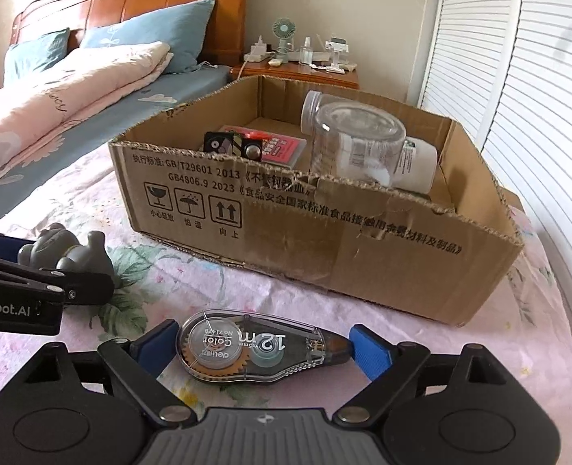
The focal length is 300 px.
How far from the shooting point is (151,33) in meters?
0.931

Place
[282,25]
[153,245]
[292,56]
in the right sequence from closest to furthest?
[153,245] → [282,25] → [292,56]

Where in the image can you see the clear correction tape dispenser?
(255,353)

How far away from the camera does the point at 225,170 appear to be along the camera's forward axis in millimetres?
149

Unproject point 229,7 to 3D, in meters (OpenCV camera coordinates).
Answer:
(-0.212, -0.945, 0.991)

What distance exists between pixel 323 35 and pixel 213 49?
0.498 m

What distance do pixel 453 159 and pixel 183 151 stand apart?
26.7cm

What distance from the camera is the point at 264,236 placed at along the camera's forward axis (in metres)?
0.169

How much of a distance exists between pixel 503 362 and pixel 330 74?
1.091 m

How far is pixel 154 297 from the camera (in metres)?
0.171

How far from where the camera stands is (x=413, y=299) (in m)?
0.162

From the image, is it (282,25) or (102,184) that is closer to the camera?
(102,184)

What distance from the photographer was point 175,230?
19.2cm

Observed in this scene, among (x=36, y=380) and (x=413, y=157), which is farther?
(x=413, y=157)

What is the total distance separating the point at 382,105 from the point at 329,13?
3.790 ft

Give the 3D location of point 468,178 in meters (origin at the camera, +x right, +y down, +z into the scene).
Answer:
(0.156, -0.048, 0.223)

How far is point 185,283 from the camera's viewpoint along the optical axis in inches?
7.13

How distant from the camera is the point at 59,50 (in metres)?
1.063
